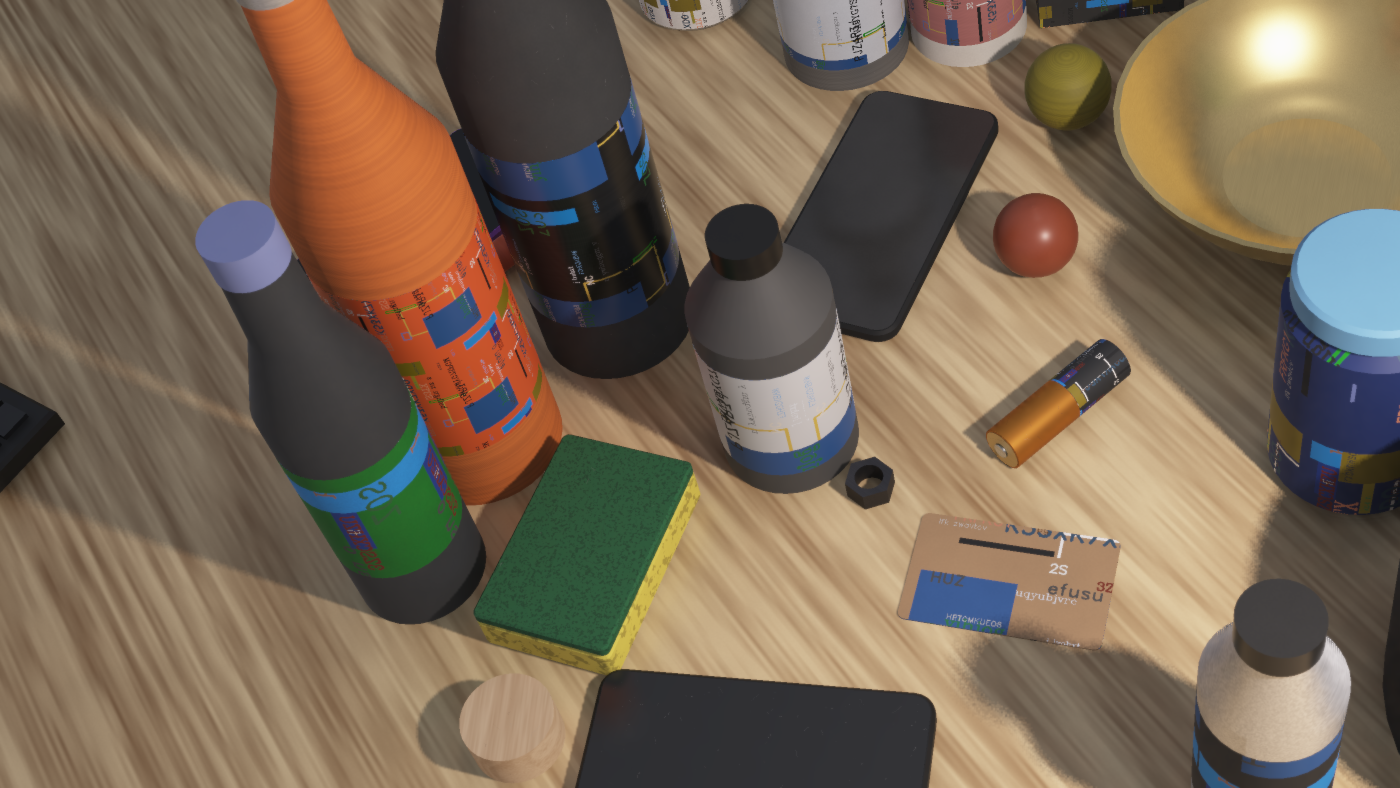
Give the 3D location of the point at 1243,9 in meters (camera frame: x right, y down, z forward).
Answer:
(0.266, -0.188, 0.925)

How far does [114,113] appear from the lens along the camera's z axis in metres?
1.096

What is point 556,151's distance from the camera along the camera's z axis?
2.586ft

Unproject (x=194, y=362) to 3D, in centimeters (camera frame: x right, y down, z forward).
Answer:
(-25.8, -1.6, 96.6)

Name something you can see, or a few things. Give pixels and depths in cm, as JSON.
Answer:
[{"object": "cylinder", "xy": [512, 728], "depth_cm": 78.1}, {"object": "ball", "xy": [1068, 86], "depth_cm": 92.1}]

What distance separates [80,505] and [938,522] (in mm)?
417

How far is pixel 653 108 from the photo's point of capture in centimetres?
101.8

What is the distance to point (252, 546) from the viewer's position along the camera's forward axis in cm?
88.8

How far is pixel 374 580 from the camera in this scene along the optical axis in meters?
0.818

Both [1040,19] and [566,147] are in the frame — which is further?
[1040,19]

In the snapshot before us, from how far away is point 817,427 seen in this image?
2.688ft

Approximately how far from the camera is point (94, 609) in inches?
34.75

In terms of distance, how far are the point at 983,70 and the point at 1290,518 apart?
1.017ft

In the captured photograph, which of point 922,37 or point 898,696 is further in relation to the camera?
point 922,37

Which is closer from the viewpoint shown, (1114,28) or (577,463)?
(577,463)

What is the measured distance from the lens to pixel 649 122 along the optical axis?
39.83 inches

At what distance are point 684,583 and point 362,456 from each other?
0.534 ft

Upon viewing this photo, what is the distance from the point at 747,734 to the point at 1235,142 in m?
0.387
